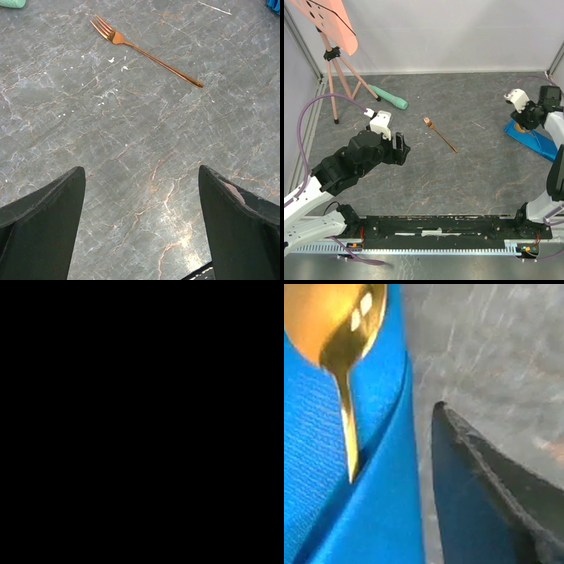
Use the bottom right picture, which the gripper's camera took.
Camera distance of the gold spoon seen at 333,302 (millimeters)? 197 mm.
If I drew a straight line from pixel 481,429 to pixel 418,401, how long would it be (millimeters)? 37 mm.
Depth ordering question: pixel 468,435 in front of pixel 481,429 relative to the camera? Yes.
